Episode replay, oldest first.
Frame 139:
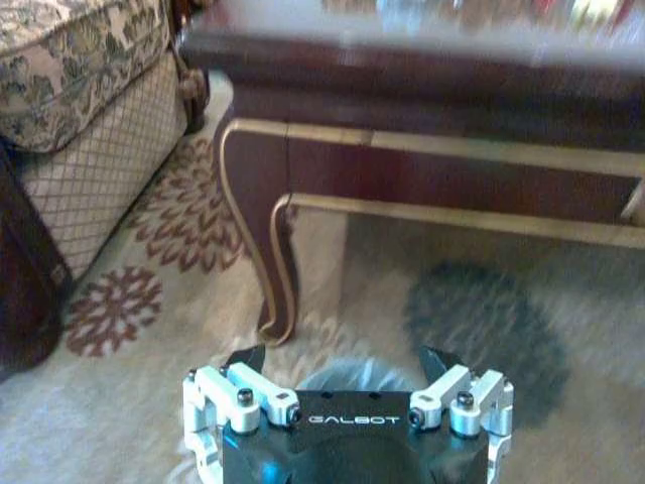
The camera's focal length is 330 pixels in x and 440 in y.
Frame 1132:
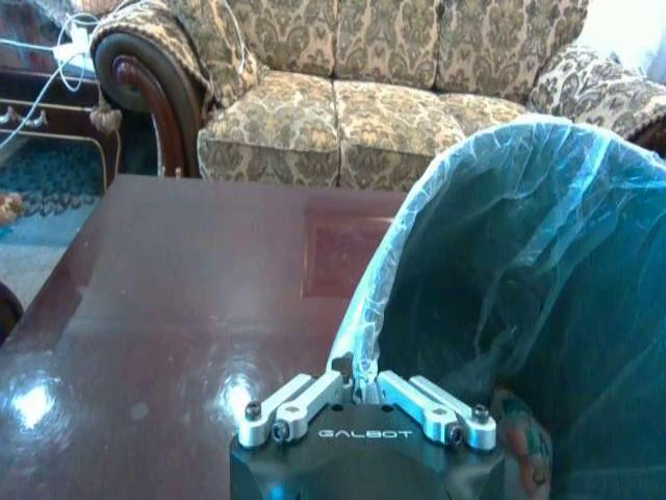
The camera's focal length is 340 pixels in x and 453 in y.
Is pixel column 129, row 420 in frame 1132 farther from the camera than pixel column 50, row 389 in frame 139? no
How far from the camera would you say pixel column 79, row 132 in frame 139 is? 70.6 centimeters
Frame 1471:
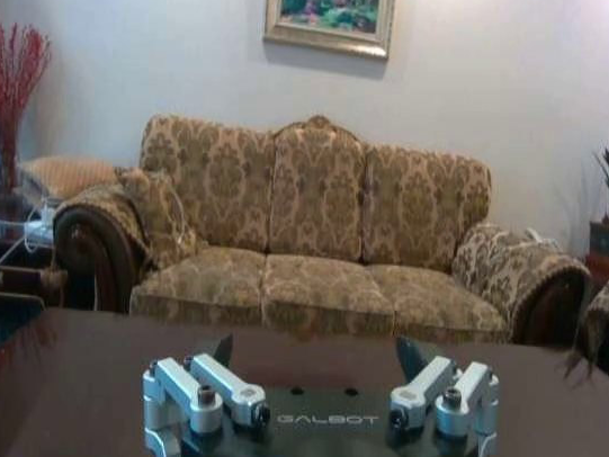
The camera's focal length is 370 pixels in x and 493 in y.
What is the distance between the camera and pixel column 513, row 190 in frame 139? 47.8 centimeters
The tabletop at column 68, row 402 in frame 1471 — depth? 70.3 centimeters
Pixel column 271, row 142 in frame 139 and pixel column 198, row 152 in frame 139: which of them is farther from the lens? pixel column 198, row 152 in frame 139
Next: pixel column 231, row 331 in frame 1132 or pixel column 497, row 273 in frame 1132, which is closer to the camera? pixel column 497, row 273 in frame 1132
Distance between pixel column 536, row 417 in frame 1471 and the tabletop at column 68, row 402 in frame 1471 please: 100.7 centimeters
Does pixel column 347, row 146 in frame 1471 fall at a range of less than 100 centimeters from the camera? no
